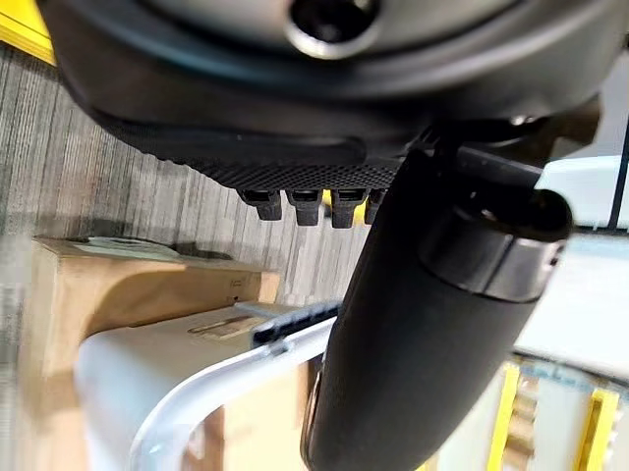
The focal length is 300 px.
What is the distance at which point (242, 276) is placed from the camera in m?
0.647

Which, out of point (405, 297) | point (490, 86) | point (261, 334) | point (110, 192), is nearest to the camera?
point (490, 86)

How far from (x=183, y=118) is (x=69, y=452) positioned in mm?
609

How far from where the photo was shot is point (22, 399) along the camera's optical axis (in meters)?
0.416

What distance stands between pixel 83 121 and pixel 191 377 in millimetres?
537

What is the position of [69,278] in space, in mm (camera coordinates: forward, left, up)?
(416, 358, -43)

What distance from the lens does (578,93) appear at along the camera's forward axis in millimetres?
48

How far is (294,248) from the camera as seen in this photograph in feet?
3.298

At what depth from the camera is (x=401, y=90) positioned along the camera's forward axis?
0.162ft

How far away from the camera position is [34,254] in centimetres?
42.8

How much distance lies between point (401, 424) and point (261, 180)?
0.081 meters

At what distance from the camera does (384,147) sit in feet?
0.199

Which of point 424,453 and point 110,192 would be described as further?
point 110,192

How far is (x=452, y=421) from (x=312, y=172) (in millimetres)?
79

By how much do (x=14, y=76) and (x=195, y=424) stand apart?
0.592 metres

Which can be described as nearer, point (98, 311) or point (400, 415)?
point (400, 415)

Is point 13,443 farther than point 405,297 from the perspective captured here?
Yes

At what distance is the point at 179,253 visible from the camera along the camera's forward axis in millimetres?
693

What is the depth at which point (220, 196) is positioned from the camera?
765 mm

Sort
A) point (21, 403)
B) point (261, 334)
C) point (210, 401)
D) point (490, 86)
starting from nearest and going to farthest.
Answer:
point (490, 86) < point (210, 401) < point (261, 334) < point (21, 403)

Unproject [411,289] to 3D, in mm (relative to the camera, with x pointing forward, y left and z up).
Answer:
(67, -18, -10)

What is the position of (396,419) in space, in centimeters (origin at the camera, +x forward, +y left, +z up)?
(8.2, -1.8, -4.7)

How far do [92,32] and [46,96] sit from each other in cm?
65.2
